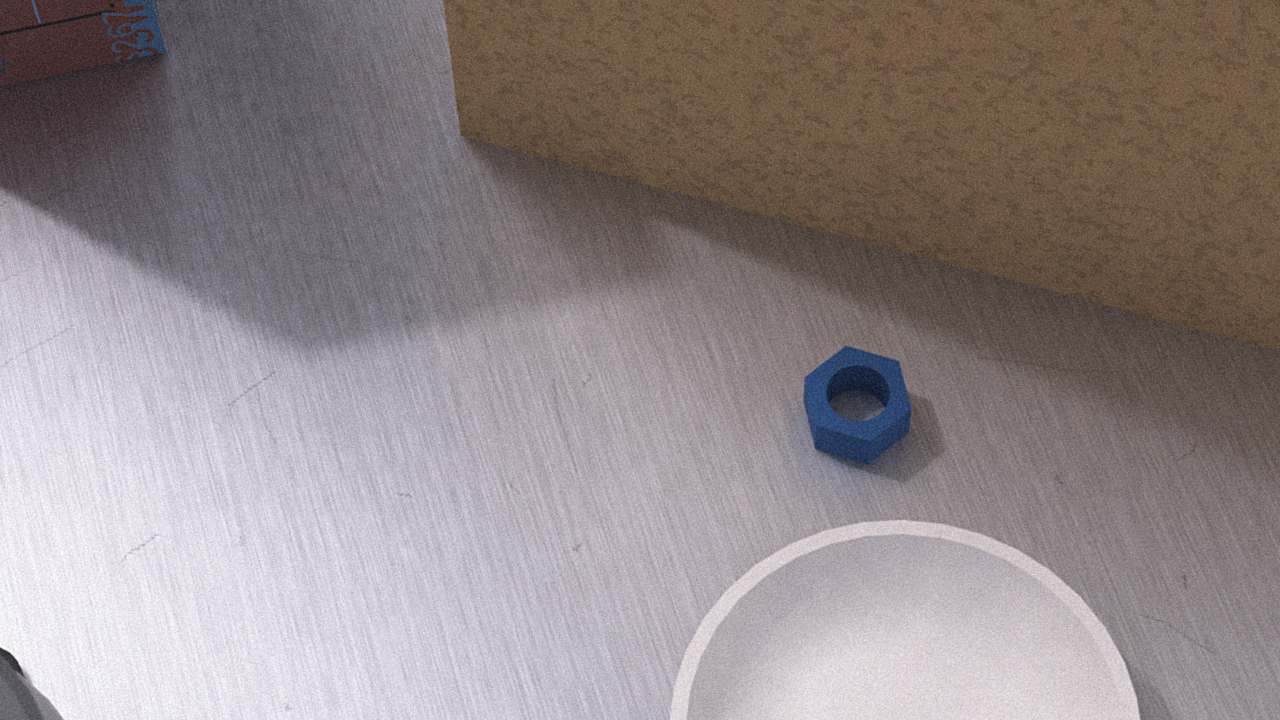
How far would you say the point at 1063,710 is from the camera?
559 millimetres

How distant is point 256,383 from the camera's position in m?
0.61

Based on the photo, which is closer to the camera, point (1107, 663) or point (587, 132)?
point (1107, 663)

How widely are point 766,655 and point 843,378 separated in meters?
0.06

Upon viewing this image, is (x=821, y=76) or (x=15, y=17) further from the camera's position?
(x=15, y=17)

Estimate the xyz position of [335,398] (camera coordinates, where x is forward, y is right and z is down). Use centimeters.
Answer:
(60.4, -6.2, 0.8)

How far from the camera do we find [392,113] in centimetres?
63.9

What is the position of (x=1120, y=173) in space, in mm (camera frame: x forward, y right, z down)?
(571, 92, -36)

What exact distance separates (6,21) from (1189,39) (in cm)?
25.0

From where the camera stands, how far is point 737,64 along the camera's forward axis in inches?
22.85

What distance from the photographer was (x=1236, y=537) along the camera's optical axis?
584 millimetres

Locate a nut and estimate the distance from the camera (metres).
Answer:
[864,378], 0.598 metres

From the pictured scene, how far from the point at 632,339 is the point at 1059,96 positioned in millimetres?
106

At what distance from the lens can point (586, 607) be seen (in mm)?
580

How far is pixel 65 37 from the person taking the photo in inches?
24.97

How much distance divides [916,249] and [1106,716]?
11.4 cm

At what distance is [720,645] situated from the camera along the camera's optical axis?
55.9 centimetres
